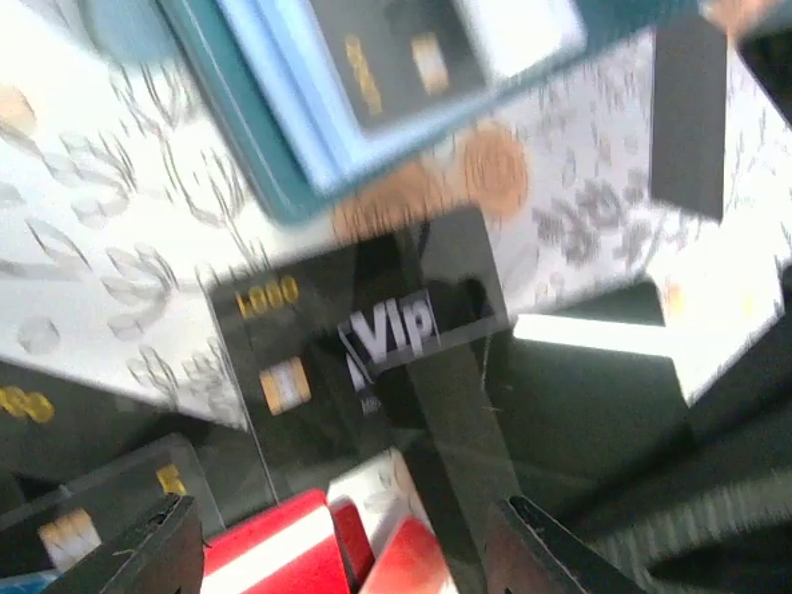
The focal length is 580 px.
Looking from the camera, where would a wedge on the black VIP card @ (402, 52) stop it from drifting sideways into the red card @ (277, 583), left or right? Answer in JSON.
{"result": "left"}
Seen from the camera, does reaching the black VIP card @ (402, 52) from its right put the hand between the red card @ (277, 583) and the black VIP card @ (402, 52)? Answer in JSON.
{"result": "no"}
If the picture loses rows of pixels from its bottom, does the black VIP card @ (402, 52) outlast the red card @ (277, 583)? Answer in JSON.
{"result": "yes"}
